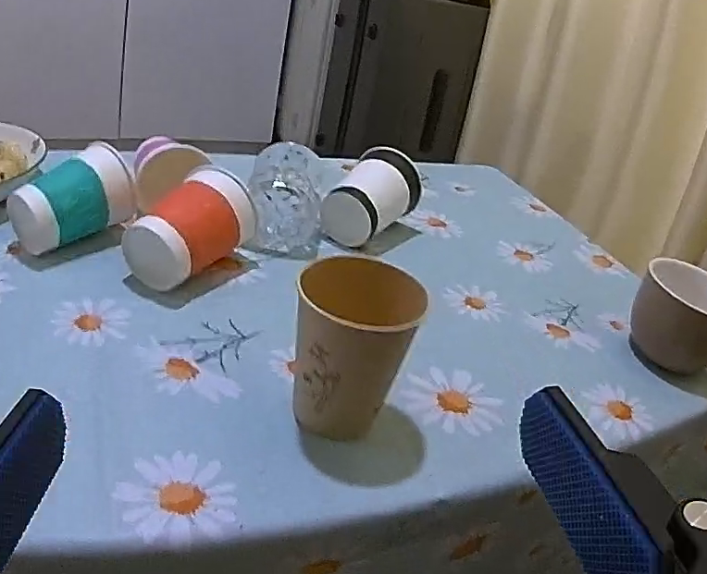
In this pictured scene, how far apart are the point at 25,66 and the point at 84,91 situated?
206mm

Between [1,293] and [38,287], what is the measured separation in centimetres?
2.9

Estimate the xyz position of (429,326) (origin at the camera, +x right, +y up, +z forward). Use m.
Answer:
(0.059, -0.031, 0.438)

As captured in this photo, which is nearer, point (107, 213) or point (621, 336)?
point (107, 213)

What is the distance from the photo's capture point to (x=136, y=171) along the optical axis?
460 millimetres

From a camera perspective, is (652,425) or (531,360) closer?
(652,425)

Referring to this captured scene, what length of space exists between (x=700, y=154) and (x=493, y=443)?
0.860 meters

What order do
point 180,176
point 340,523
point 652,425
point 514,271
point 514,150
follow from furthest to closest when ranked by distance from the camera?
point 514,150, point 514,271, point 180,176, point 652,425, point 340,523

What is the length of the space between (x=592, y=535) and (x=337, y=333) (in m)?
0.195

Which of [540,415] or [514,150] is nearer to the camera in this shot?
[540,415]

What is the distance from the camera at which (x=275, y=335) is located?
0.391 metres

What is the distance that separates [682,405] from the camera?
40.1cm

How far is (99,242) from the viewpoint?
1.441ft

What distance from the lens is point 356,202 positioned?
1.616ft

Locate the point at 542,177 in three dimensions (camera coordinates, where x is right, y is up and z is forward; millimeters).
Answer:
(470, 262, 1341)

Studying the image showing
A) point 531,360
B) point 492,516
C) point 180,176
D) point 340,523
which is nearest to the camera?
point 340,523

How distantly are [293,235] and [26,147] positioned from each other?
29.9 cm

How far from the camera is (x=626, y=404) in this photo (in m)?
0.393

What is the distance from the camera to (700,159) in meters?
0.902

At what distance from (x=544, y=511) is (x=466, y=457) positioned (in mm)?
85

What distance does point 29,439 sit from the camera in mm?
90

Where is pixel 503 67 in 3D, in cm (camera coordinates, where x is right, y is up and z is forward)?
(39.4, 55.2, 135.2)

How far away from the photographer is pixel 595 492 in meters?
0.085
